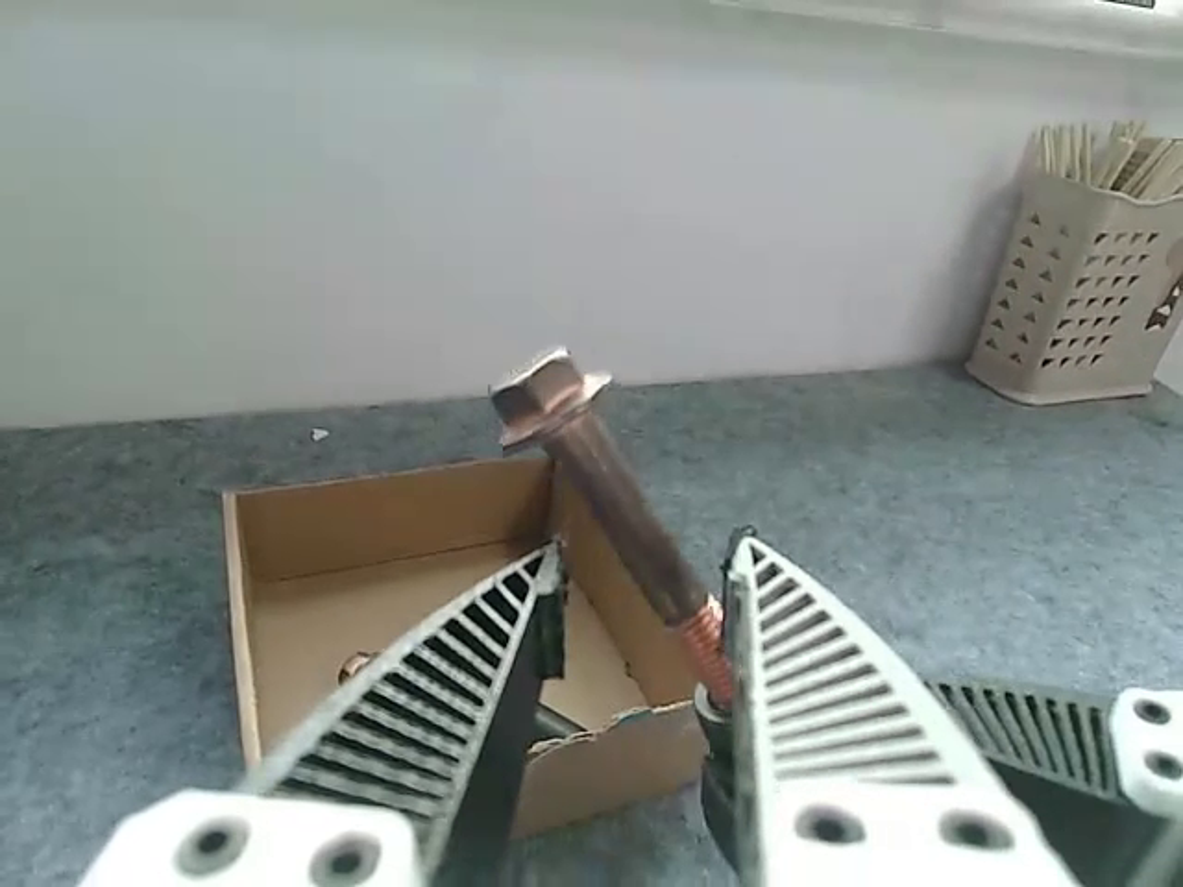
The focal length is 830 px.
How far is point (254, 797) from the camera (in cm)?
7.9
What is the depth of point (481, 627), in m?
0.114
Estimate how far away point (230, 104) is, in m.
0.409
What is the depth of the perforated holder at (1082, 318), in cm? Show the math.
Real size: about 16.1 cm
Edges: (1054, 402), (1120, 195)
Apparent size = sqrt((1120 - 1054)^2 + (402 - 195)^2) = 217 px
Depth = focal length * real size / apparent size = 830 * 16.1 / 217 = 61.6 cm
